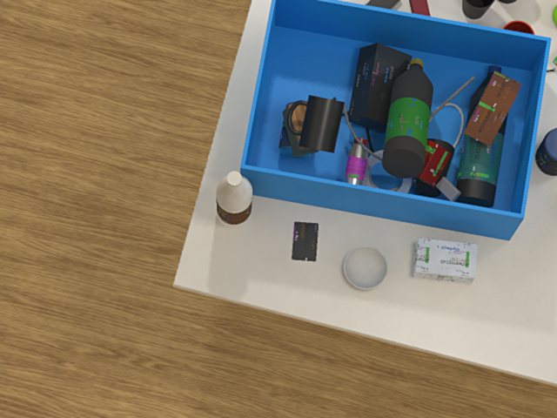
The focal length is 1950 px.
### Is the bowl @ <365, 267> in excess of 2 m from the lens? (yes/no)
Yes

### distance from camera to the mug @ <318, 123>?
Approximately 4.08 m

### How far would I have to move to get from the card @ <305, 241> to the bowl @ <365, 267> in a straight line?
Approximately 0.14 m

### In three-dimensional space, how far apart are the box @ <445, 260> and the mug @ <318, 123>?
Approximately 0.41 m

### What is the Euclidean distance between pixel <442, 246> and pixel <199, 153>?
Approximately 1.21 m

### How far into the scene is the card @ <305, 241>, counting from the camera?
Approximately 4.26 m

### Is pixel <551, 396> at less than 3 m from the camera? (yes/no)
No

